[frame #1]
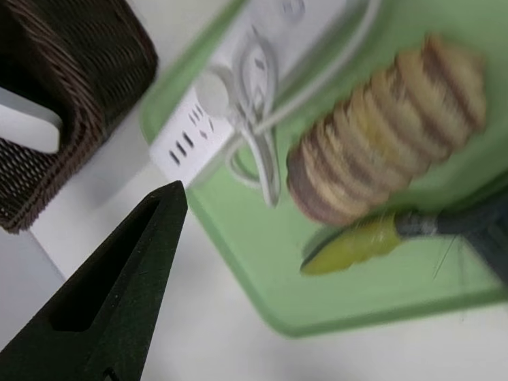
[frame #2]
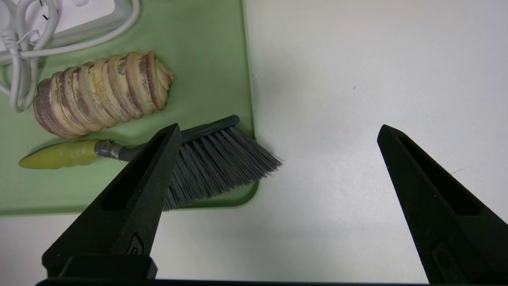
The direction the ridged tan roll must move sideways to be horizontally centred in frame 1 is left.
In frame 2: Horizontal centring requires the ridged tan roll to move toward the right.
